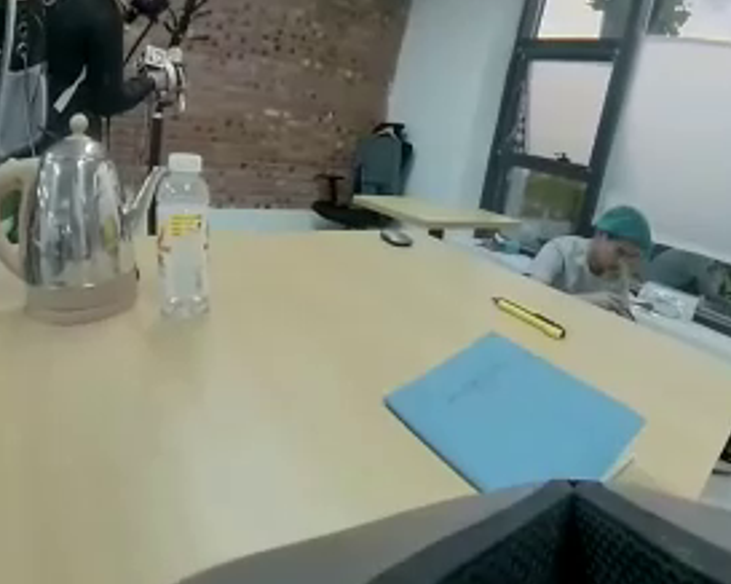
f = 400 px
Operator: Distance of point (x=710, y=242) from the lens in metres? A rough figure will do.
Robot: 1.6 m
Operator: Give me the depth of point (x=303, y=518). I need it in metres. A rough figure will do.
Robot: 0.3 m
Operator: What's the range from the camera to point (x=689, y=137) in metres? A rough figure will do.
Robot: 1.6 m
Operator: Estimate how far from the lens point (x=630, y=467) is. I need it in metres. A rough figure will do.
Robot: 0.3 m
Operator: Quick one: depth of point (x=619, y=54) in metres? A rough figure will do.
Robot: 1.9 m
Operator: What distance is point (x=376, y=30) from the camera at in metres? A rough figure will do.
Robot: 3.3 m
